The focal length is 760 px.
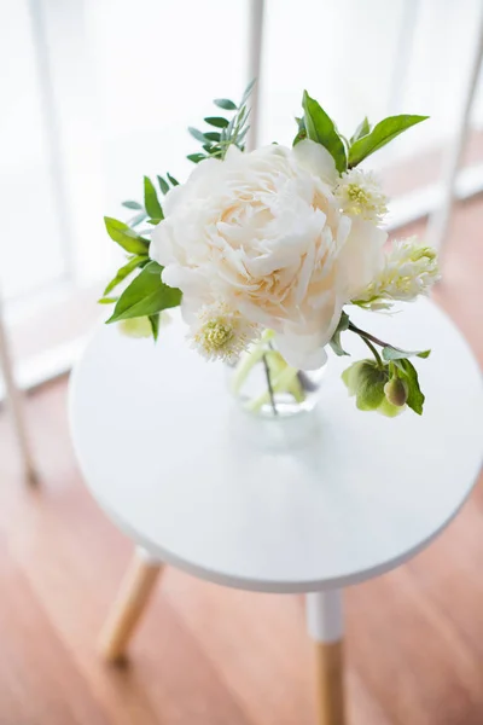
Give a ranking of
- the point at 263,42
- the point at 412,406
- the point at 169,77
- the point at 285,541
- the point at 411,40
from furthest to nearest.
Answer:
the point at 411,40
the point at 169,77
the point at 263,42
the point at 285,541
the point at 412,406

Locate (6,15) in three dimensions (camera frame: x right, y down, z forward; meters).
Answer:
(-0.35, -0.52, 1.15)

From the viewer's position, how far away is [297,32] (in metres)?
1.53

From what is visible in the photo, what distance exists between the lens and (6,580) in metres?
1.17

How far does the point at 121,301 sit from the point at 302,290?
174 mm

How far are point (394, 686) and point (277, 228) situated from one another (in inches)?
31.8

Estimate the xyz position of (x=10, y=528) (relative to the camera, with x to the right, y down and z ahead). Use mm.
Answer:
(-372, 267, 1228)

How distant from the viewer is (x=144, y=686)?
1.08 metres

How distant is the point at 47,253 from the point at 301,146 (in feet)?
3.33

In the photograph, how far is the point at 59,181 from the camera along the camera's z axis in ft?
4.43

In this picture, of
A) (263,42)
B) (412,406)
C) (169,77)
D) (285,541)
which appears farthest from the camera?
(169,77)

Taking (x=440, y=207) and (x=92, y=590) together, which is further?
(x=440, y=207)

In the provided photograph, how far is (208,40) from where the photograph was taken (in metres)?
1.36

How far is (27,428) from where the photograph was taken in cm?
126

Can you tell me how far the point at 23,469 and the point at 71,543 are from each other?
148 millimetres

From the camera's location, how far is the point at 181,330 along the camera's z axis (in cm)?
92

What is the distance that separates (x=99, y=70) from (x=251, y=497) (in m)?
0.84

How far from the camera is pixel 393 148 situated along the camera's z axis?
1.95m

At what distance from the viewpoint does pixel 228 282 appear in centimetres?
54

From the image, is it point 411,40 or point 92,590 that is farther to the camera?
point 411,40

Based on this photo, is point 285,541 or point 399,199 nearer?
point 285,541

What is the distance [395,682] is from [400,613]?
102 millimetres

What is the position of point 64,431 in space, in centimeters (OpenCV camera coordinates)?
(-31, 12, 135)
